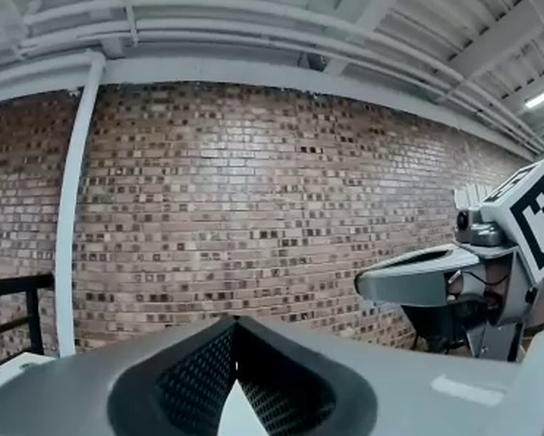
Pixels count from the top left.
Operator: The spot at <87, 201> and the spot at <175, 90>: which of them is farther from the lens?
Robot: The more distant is the spot at <175, 90>.
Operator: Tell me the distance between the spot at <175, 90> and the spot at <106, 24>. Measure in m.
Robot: About 0.68 m.
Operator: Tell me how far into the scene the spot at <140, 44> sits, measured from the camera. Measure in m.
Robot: Roughly 1.36 m from the viewpoint.
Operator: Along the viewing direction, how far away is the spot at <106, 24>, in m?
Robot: It's about 0.91 m away.
